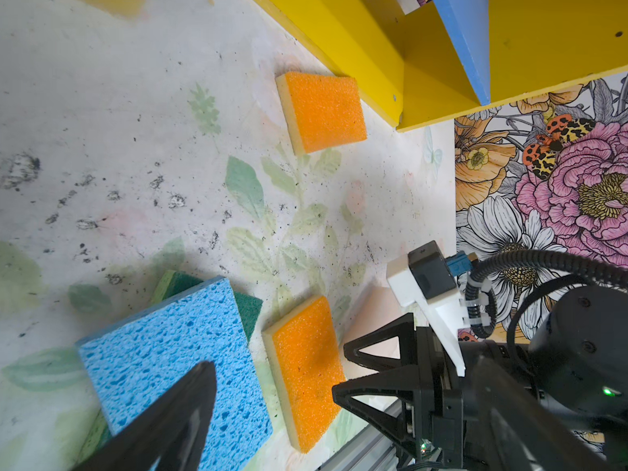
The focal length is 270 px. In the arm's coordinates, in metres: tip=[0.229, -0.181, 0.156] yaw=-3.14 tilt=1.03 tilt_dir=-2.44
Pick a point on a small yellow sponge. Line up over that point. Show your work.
Small yellow sponge: at (320, 99)
Spot straight below the gripper: (195, 329)
Gap right in the picture ≈ 0.116 m
Gap up in the picture ≈ 0.192 m
Picture right, in the arm's axes = (cos(yaw), sin(yaw)) = (cos(-3.14), sin(-3.14)) = (-1.000, -0.002)
Picture up, in the arm's axes = (-sin(yaw), cos(yaw)) = (0.002, -1.000)
Move = gap right × picture right + gap up × picture up = 0.116 × (-1.000, -0.002) + 0.192 × (0.002, -1.000) = (-0.116, -0.192) m
Goal = tip + move = (0.229, -0.181) + (-0.116, -0.192) = (0.113, -0.373) m
Distance to move = √((-0.116)² + (-0.192)²) = 0.224 m
Already lined up (within 0.02 m)? 0.224 ≥ 0.02, so no
